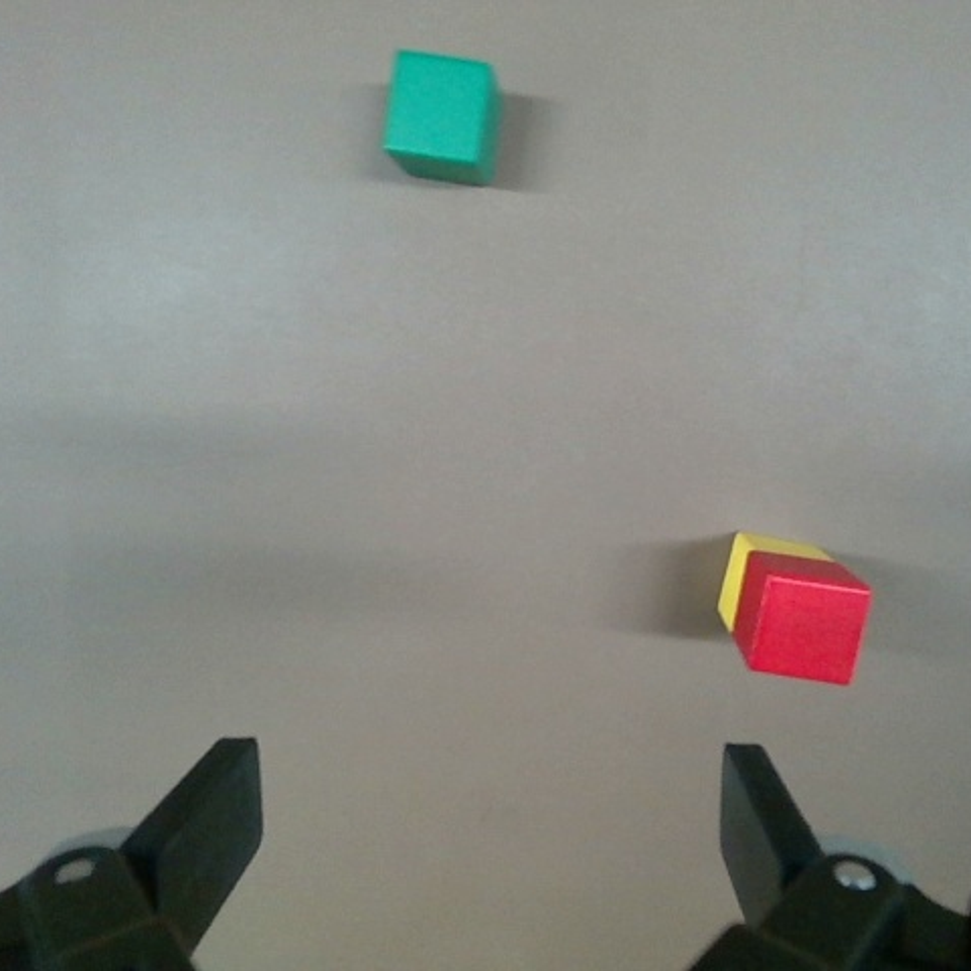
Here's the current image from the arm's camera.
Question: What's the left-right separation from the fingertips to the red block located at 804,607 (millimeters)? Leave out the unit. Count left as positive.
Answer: -132

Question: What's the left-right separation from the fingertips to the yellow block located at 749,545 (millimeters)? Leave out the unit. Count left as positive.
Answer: -123

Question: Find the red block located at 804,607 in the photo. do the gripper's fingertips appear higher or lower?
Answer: lower

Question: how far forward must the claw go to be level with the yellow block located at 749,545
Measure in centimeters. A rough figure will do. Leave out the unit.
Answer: 27

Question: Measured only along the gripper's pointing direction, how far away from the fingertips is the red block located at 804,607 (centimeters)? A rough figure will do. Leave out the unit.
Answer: 20

